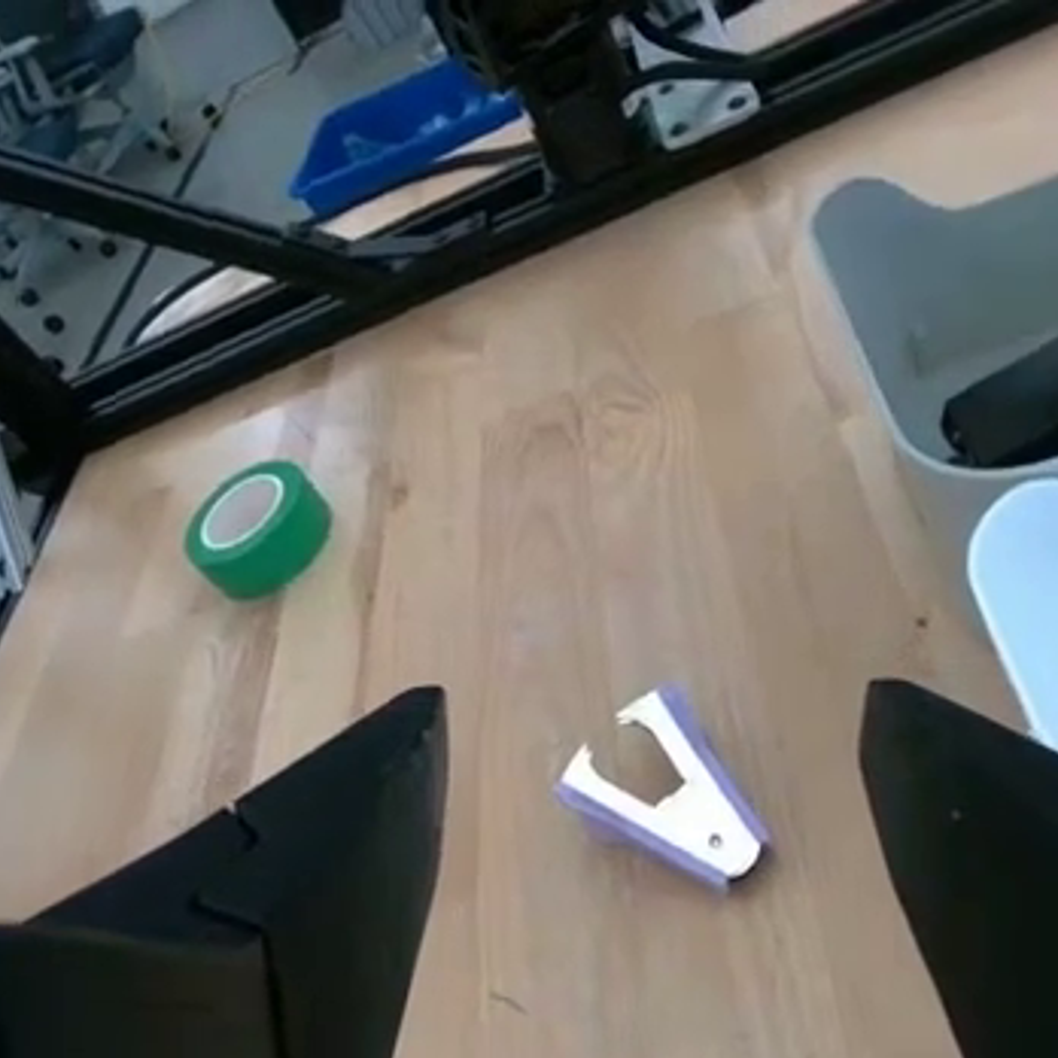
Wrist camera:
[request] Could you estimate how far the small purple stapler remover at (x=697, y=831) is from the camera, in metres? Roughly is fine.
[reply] 0.25 metres
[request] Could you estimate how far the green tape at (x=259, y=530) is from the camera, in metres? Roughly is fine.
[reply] 0.41 metres
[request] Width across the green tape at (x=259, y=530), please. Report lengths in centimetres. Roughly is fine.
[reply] 6 centimetres
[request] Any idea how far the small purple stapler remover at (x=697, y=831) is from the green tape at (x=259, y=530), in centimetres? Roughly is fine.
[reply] 24 centimetres
